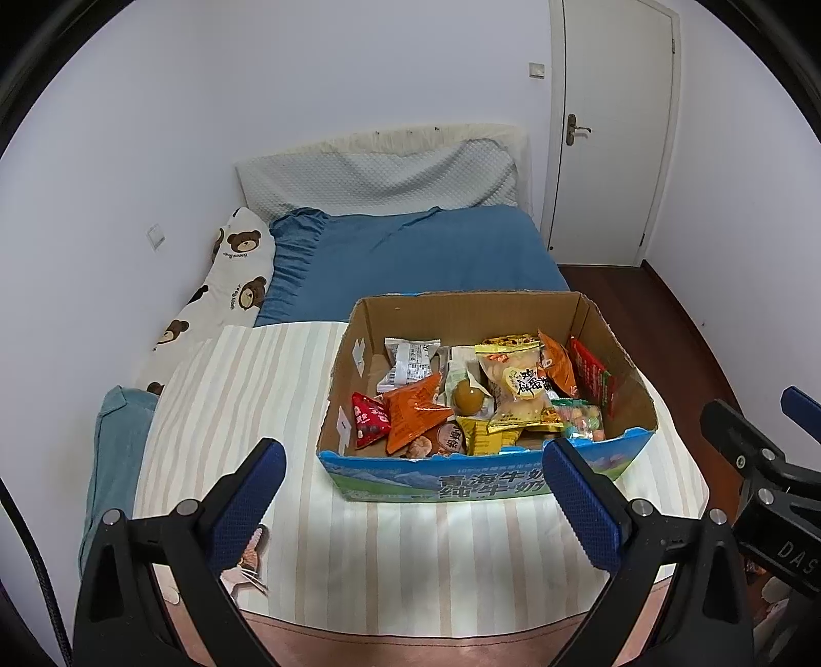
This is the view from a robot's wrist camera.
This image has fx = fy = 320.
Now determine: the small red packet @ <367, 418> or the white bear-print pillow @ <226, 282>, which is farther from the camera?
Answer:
the white bear-print pillow
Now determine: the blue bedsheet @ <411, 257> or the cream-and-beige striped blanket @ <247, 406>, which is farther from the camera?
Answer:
the blue bedsheet
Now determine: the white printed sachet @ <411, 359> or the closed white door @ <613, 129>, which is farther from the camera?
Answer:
the closed white door
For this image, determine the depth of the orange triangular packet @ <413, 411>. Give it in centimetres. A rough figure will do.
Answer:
roughly 34 centimetres
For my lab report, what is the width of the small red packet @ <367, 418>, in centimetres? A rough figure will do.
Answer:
roughly 4 centimetres
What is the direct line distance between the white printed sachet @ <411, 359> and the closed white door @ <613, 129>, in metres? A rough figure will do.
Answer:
roughly 1.74 metres
